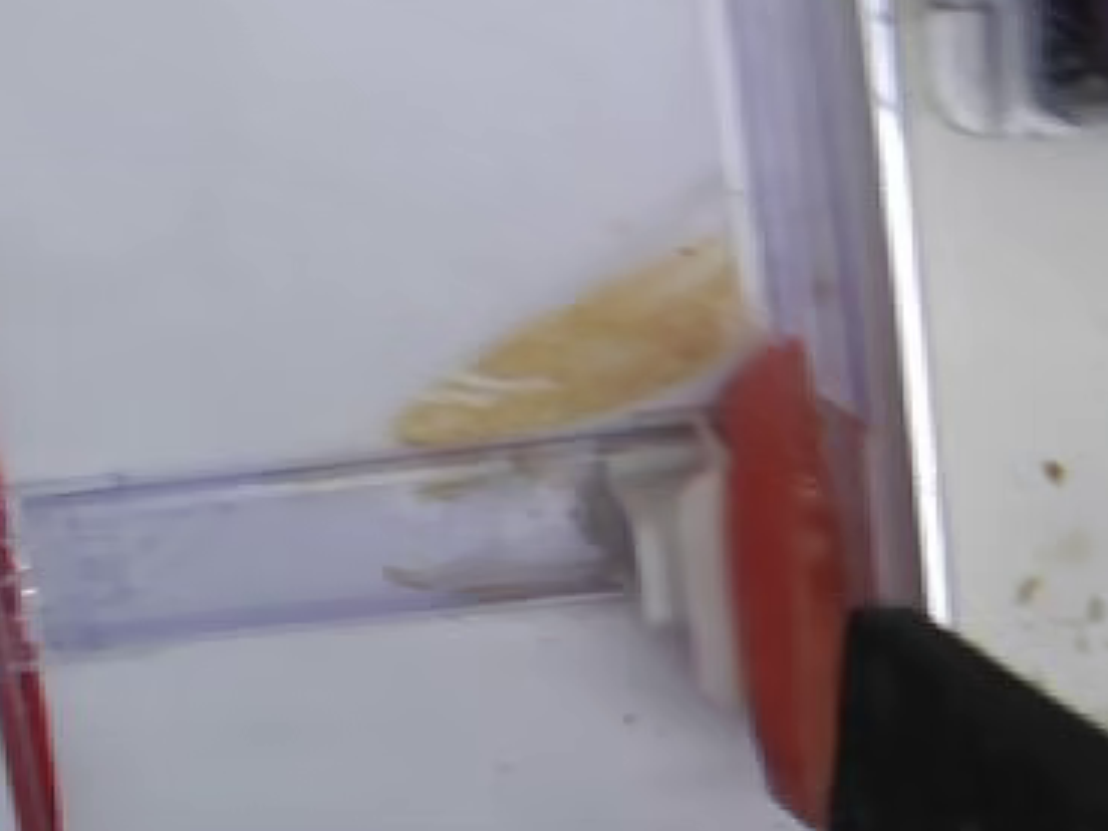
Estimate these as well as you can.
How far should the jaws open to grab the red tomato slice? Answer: 1.9 centimeters
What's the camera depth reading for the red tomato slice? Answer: 23.3 centimeters
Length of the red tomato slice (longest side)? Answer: 8.0 centimeters
